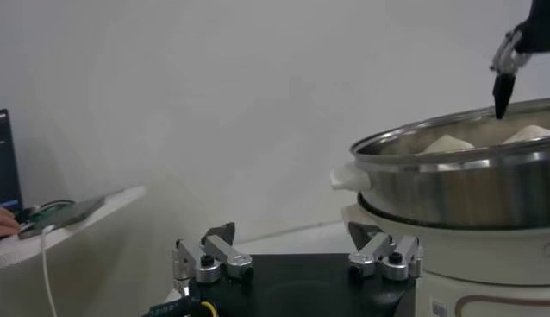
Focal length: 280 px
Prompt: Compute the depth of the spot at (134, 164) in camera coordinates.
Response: ~0.732 meters

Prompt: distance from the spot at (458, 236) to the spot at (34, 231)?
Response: ~0.524 meters

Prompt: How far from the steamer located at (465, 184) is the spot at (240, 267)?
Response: ~0.202 meters

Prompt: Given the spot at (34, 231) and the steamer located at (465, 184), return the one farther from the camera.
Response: The spot at (34, 231)

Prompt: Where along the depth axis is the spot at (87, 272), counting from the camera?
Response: ~0.787 meters

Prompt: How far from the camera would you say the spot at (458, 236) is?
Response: ~0.251 meters

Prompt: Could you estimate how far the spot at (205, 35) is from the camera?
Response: ~0.668 meters

